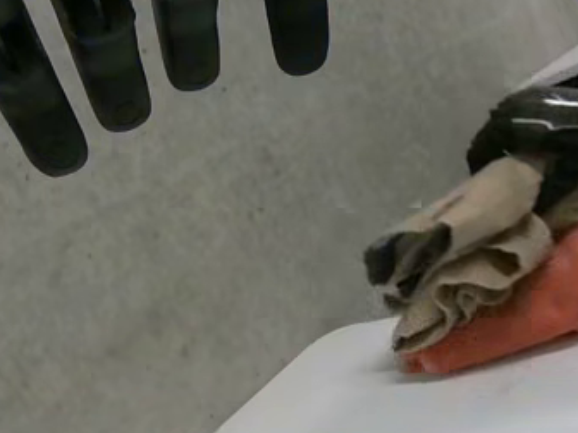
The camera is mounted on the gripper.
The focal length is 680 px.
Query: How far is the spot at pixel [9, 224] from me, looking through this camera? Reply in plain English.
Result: Maybe 720 mm.
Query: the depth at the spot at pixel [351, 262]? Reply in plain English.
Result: About 1109 mm.
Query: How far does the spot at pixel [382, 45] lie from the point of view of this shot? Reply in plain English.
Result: Estimated at 1342 mm.
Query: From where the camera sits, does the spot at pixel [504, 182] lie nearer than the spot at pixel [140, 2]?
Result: Yes.
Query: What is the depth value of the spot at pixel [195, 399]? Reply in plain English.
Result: About 821 mm.
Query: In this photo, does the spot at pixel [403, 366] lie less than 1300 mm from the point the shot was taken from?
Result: Yes.
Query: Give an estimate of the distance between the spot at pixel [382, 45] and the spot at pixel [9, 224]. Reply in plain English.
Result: approx 851 mm
